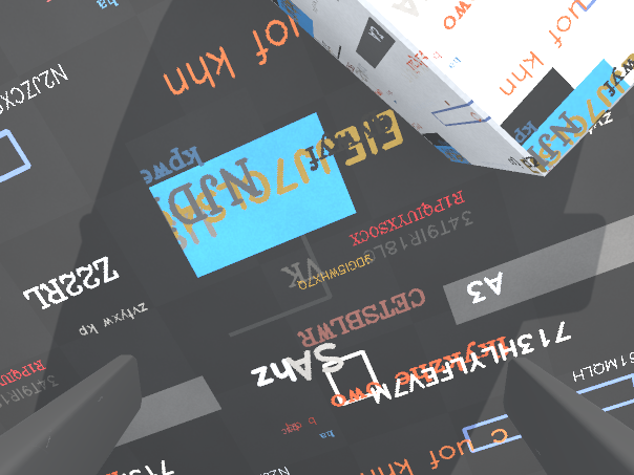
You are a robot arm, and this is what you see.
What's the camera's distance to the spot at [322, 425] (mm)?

About 150 mm.

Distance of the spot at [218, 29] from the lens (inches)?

It's about 4.4 in away.

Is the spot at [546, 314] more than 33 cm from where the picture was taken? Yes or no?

no

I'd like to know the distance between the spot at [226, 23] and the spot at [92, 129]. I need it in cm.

It's about 5.5 cm.

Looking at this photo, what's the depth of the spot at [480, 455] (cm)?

15.3 cm from the camera.

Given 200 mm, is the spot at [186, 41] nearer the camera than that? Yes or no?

yes

